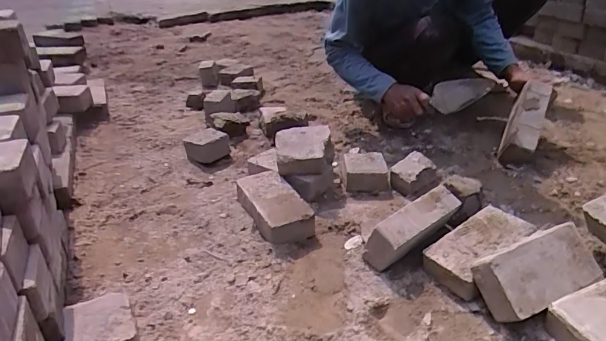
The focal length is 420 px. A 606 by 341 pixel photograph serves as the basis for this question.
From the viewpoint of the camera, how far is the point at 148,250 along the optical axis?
875 millimetres

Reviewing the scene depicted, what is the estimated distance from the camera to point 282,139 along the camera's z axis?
98.6 centimetres

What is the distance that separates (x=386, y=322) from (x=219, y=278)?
31.8cm

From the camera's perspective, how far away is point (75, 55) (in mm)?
1548

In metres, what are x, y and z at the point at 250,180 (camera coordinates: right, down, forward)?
(-0.125, 0.023, 0.997)

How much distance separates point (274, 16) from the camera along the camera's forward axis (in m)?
2.399

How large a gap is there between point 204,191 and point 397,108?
0.549 m

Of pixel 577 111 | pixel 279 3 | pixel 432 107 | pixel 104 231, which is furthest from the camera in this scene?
pixel 279 3

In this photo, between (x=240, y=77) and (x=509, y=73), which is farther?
(x=240, y=77)

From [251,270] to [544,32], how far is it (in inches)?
53.60

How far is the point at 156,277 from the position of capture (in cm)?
79.4

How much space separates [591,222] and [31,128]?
1.003m

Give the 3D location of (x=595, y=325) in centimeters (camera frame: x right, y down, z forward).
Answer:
(43.0, 22.8, 61.9)

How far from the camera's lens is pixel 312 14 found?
2.448 meters

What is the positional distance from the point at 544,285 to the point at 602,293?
82 millimetres

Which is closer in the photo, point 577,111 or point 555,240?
point 555,240

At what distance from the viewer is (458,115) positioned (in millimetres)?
1272

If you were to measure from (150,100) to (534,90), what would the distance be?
4.172ft

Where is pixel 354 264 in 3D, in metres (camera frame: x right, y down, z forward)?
(0.102, 0.186, 0.829)

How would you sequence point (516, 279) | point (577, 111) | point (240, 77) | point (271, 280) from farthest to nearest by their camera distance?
1. point (240, 77)
2. point (577, 111)
3. point (271, 280)
4. point (516, 279)

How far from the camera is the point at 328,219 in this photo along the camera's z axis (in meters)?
0.946

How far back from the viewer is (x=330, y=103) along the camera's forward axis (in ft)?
4.813

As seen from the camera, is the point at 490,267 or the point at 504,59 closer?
the point at 490,267
